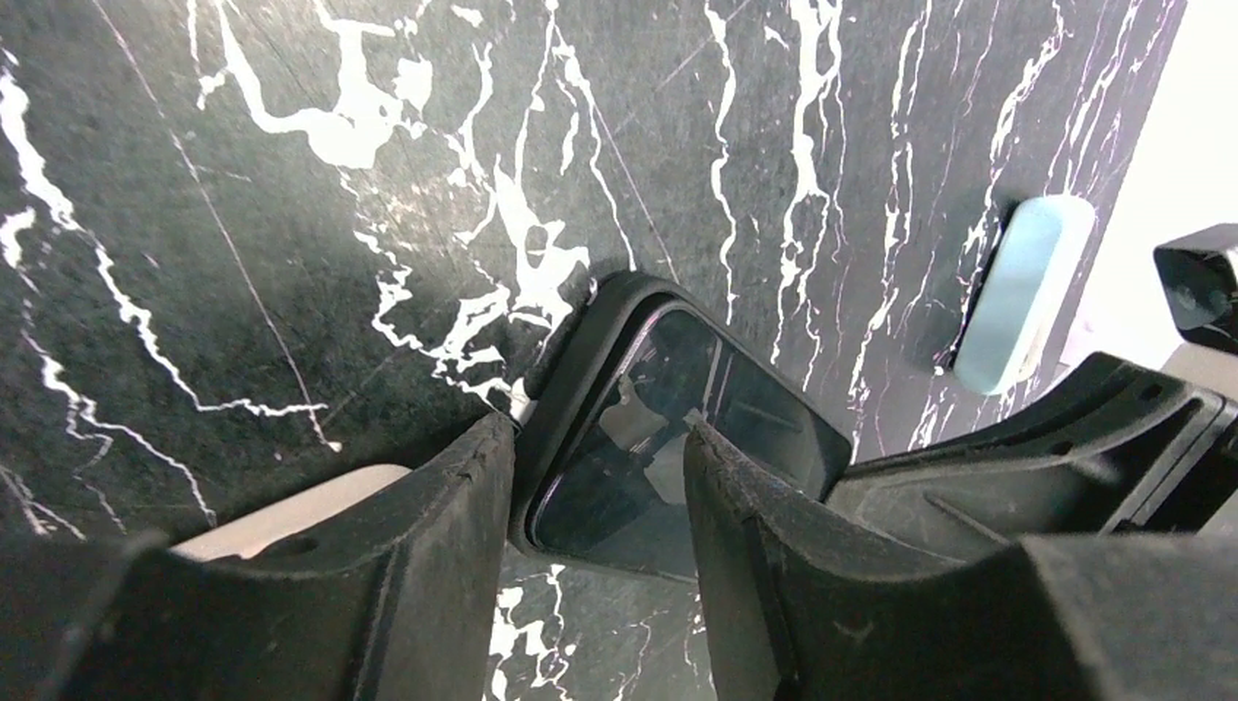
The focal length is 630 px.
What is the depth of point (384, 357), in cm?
12.4
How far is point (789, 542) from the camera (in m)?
0.076
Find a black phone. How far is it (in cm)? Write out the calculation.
Location: (656, 373)
Endpoints: (566, 558), (747, 352)
Span in pixels = sqrt((747 - 566)**2 + (558 - 352)**2) = 274 px
Physical span ~ 7.7 cm
Depth = focal length * physical span / span in pixels = 630 * 7.7 / 274 = 17.7 cm
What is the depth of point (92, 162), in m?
0.085
